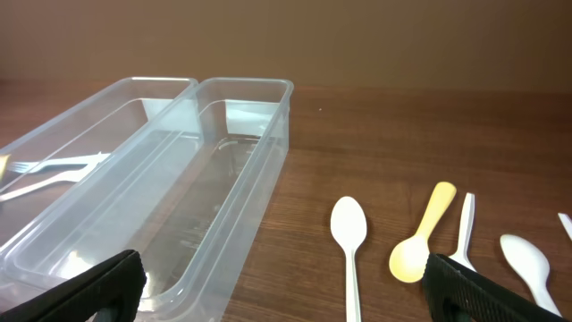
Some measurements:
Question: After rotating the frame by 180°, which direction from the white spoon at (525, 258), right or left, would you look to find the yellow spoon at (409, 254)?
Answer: right

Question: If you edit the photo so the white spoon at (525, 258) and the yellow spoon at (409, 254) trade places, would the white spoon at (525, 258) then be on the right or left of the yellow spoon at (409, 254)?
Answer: left

